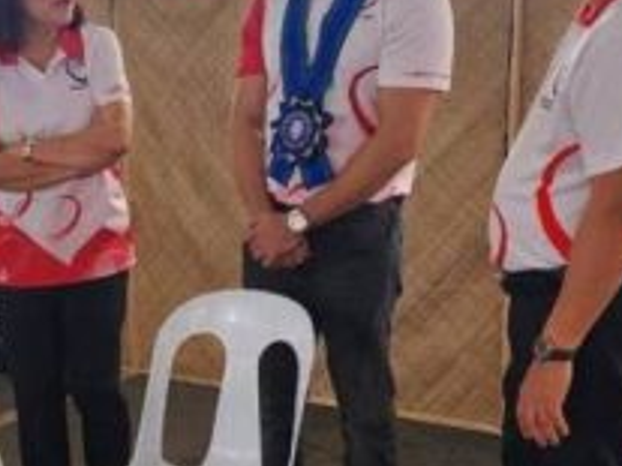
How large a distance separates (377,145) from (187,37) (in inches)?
74.1

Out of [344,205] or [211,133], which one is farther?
[211,133]

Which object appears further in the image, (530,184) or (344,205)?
(344,205)

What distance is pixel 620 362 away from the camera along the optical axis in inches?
84.3

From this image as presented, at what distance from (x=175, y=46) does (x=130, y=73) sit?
0.66 feet

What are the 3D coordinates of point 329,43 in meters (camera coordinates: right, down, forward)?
(0.03, -0.35, 2.50)

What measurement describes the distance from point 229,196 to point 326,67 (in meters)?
1.79

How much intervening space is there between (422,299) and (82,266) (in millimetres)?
1569

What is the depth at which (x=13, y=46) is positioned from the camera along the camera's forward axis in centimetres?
266

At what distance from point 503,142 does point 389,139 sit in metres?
1.45

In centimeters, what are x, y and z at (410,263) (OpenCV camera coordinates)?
(28, 9, 404)

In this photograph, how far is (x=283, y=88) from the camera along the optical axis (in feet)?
8.45

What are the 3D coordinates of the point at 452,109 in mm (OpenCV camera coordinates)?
(382, -346, 3902)

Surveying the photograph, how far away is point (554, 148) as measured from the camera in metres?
2.09

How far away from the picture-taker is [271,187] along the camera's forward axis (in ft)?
8.65

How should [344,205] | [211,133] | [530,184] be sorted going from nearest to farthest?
1. [530,184]
2. [344,205]
3. [211,133]

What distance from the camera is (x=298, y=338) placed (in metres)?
2.54

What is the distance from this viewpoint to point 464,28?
384cm

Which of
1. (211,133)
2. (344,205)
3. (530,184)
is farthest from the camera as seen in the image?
(211,133)

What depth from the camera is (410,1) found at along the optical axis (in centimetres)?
245

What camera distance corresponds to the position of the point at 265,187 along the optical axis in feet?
8.70

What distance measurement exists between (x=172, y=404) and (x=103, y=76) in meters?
1.87
